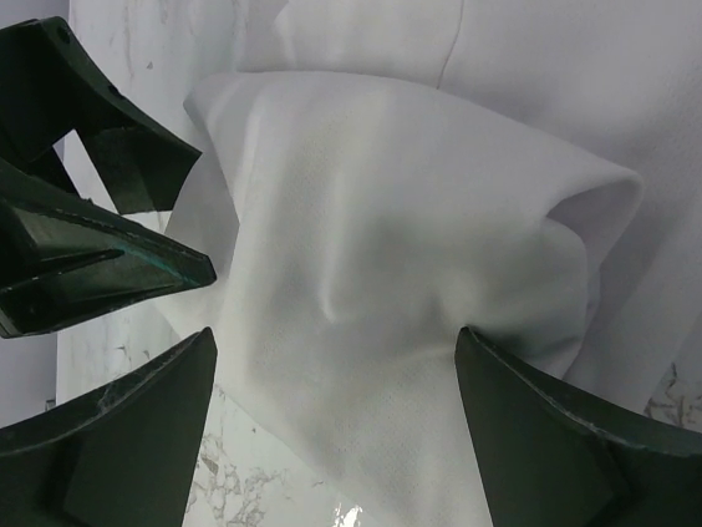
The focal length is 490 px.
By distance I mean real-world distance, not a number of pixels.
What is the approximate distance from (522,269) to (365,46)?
11.8 cm

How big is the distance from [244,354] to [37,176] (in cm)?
14.0

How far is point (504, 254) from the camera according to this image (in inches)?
4.91

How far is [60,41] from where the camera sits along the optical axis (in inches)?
8.80

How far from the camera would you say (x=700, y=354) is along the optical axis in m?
0.11

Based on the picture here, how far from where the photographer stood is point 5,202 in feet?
0.54

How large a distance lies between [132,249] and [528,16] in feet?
0.52

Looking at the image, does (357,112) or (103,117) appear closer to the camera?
(357,112)

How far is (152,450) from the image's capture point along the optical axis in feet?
0.32

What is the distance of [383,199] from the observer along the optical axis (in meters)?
0.15

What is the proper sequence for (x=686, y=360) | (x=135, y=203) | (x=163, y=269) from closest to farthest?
1. (x=686, y=360)
2. (x=163, y=269)
3. (x=135, y=203)

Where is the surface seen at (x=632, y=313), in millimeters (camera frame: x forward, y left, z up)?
(124, -72, -13)

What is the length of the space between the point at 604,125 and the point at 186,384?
4.96 inches

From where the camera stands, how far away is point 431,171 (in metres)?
0.14

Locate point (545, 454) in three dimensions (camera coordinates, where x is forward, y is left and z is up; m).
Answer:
(0.087, -0.035, -0.034)

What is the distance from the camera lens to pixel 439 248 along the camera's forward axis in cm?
13.8

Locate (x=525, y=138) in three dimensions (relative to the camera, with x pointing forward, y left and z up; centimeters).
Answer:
(12.8, -4.6, 3.2)

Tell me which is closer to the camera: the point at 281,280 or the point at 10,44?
the point at 281,280

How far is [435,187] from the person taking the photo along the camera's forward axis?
0.14 m

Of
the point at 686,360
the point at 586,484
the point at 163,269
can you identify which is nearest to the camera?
the point at 586,484

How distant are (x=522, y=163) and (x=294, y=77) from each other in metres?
0.10

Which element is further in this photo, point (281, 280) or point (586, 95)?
point (281, 280)
